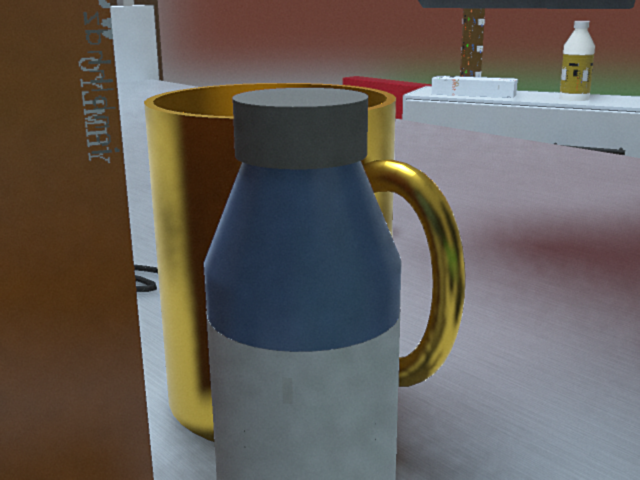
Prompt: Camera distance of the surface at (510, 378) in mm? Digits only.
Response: 299

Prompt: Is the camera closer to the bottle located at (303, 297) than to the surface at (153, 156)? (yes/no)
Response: yes

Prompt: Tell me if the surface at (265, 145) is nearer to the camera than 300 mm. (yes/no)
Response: yes

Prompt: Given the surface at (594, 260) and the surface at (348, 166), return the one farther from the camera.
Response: surface at (594, 260)

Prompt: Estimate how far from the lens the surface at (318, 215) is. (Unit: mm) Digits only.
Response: 158

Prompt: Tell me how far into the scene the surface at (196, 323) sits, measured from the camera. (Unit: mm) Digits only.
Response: 247

